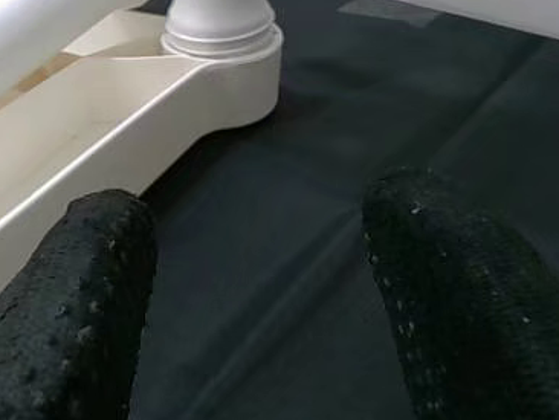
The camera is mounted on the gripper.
**How do point (x=251, y=25) and point (x=425, y=286) compare, which is closer to the camera?**
Point (x=425, y=286)

**How far back from the lens is point (x=452, y=202) (mm)? No need to be exact.**
About 85 millimetres

**What's the z-distance of point (x=148, y=133) from the camera (mm)? No need to be exact.**
About 261 millimetres

**Where along the depth axis is point (x=289, y=316), counting from the camera (mm)? No need to be exact.**
About 230 millimetres

**Point (x=252, y=147) — depth (mm)? No need to be exact.**
About 314 millimetres

**How far does point (x=148, y=133) sit from point (x=452, y=202) (mm)? No need to be exact.**
About 195 millimetres

**In this picture, how far from the camera is point (x=283, y=90) (mm)? No need to be exact.**
About 364 millimetres

